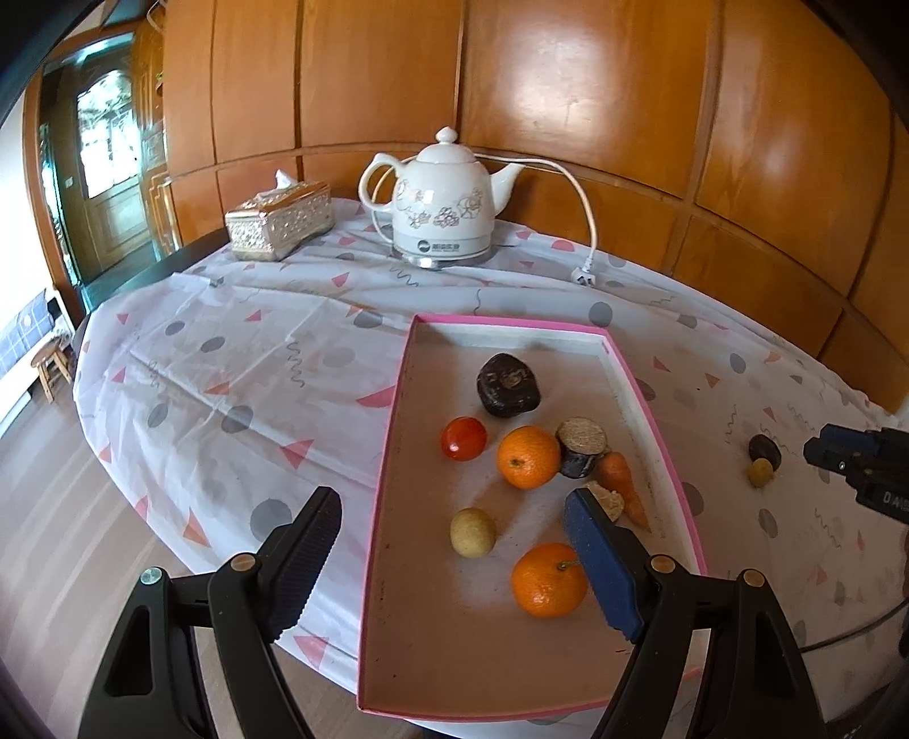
lens-to-dark lumpy fruit at (507, 383) distance:
255 mm
camera-to-small yellow-green round fruit at (472, 531) distance:
175 mm
the dark lumpy fruit at (507, 383) span across:
45 mm
farther of the small red tomato and the silver embossed tissue box:
the silver embossed tissue box
estimated 3D distance, the dark lumpy fruit at (507, 383) to the small yellow-green round fruit at (472, 531):
117 mm
